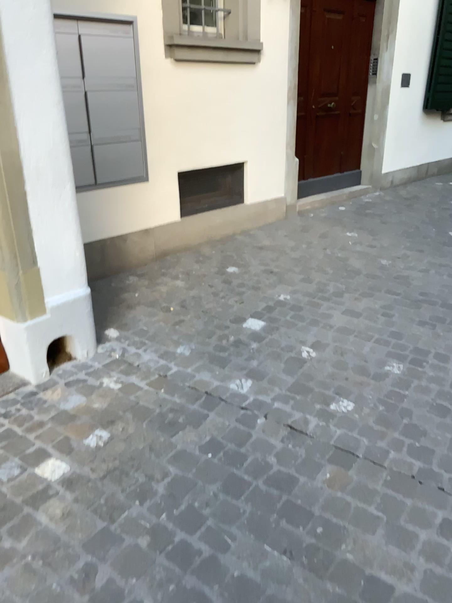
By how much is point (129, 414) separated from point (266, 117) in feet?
10.2

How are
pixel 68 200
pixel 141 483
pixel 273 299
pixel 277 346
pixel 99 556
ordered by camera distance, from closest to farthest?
pixel 99 556 < pixel 141 483 < pixel 68 200 < pixel 277 346 < pixel 273 299

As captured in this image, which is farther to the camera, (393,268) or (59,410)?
(393,268)

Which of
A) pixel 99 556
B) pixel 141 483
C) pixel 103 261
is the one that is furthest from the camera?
pixel 103 261

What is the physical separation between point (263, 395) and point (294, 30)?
347 centimetres

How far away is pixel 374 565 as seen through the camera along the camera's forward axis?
1.46 meters

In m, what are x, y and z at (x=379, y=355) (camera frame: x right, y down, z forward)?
(0.78, 0.31, 2.55)

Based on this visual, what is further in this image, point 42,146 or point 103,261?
point 103,261

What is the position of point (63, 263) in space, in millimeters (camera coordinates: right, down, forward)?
(-754, -145, 2342)

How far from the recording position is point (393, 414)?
2109 mm

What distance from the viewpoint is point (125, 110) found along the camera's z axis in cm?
334

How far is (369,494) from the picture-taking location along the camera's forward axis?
1705mm

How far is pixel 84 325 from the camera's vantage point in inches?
98.0

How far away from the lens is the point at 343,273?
357cm

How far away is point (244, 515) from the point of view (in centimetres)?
162

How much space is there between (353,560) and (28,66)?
83.3 inches

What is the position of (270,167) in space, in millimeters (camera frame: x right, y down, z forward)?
(415, -1160, 4562)

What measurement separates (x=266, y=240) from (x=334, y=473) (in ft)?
8.96

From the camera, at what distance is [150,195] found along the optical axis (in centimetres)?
365

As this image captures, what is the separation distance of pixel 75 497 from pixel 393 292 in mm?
2349

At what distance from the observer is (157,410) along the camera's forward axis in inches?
85.0

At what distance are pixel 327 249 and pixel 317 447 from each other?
2368mm

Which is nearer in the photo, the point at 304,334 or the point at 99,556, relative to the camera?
the point at 99,556
